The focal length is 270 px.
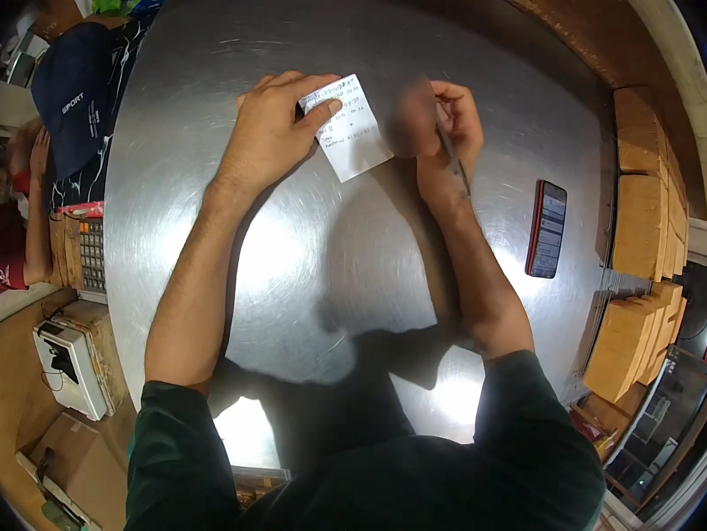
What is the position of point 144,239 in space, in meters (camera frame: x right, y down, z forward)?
(-0.248, -0.032, 0.253)

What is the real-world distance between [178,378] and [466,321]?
35.8 cm

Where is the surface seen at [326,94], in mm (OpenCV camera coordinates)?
(-30, -187, 255)

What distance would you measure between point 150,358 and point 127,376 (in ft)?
0.481

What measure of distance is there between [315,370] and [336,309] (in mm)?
89

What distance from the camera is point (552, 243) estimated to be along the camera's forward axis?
1.212ft

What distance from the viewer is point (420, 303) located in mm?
346

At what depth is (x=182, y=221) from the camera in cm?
26.3

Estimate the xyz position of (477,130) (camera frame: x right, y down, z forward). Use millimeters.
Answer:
(131, -142, 240)

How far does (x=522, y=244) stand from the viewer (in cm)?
37.2

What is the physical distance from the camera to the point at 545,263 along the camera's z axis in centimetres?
37.6

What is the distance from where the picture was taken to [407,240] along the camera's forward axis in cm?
33.1

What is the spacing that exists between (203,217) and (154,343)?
140 millimetres

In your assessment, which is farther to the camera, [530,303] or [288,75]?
[530,303]

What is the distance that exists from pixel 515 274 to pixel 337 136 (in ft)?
1.111

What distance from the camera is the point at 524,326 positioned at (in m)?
0.304

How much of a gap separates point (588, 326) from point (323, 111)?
27.62 inches

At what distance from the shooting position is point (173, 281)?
8.65 inches

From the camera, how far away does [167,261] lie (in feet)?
0.878
